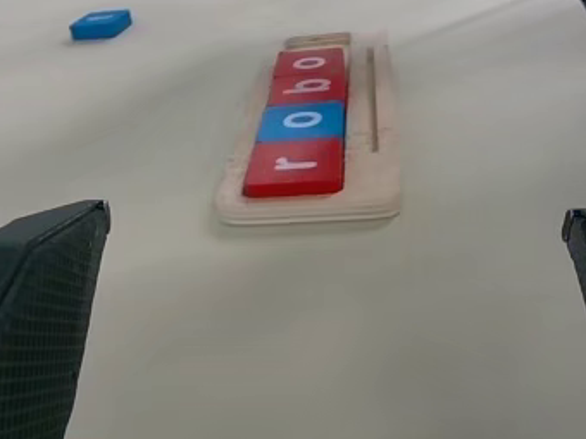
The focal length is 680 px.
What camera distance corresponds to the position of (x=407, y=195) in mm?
217

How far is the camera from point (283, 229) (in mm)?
206

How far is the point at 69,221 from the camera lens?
8.6 centimetres

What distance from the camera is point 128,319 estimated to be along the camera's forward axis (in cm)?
15.5

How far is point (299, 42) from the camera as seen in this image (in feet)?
1.089

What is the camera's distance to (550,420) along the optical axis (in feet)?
0.362

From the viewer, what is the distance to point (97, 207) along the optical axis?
0.097m

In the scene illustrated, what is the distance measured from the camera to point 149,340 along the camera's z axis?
143 mm

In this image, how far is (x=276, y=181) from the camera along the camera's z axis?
21.0 cm

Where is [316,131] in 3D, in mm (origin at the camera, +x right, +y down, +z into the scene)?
(8, -31, 237)

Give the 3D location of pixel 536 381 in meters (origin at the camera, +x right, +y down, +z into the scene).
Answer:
(0.043, 0.028, 0.122)

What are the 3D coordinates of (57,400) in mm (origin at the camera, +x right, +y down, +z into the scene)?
(-27, 20, 78)
